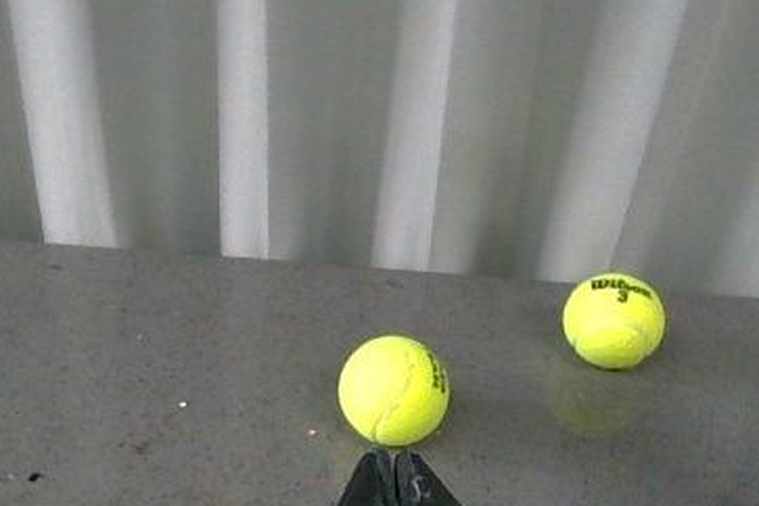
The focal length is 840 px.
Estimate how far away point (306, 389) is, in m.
0.56
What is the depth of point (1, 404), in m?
0.53
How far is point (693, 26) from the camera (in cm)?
59.1
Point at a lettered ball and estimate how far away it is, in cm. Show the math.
Position in the image: (611, 312)
Edges: (563, 322), (663, 322)
Apparent span = 663 − 563 = 100 px
Actual span ≈ 6.7 cm
Distance from the camera = focal length × actual span / apparent span = 840 × 6.7 / 100 = 56.3 cm
